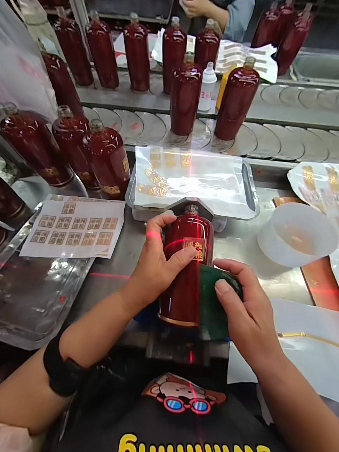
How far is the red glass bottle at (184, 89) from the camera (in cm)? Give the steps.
Edge pixels: (192, 52), (179, 136)
Actual size: about 24.7 cm
Size in pixels = sqrt((192 - 179)^2 + (136 - 52)^2) = 85 px
Focal length: about 170 px
Distance = focal length * actual size / size in pixels = 170 * 24.7 / 85 = 49.4 cm
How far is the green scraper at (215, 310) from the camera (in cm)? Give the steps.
Edge pixels: (221, 269), (218, 341)
Actual size: about 9.6 cm
Size in pixels = sqrt((221 - 218)^2 + (341 - 269)^2) = 72 px
Distance = focal length * actual size / size in pixels = 170 * 9.6 / 72 = 22.7 cm
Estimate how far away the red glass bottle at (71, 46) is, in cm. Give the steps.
Edge pixels: (59, 6), (86, 86)
Actual size: about 30.5 cm
Size in pixels = sqrt((86 - 59)^2 + (86 - 6)^2) = 84 px
Distance = focal length * actual size / size in pixels = 170 * 30.5 / 84 = 61.7 cm
